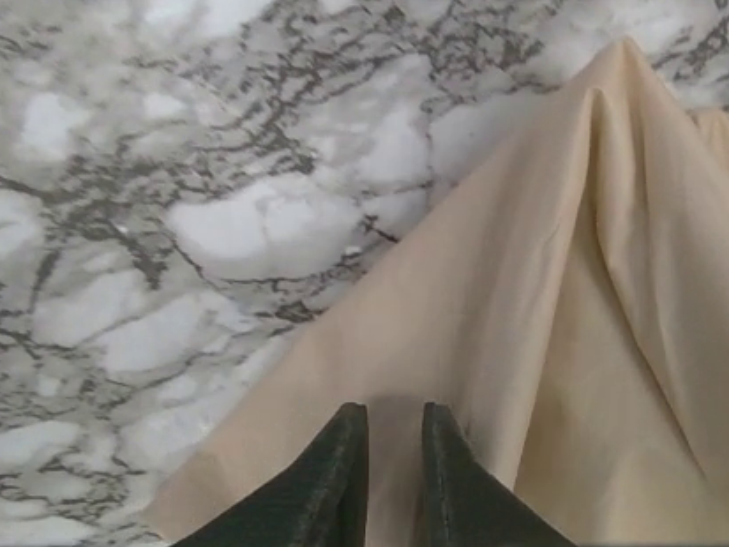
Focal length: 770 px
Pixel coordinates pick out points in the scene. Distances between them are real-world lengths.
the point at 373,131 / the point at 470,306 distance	0.045 meters.
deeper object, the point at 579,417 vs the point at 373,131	The point at 373,131.
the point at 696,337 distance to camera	0.130 meters.
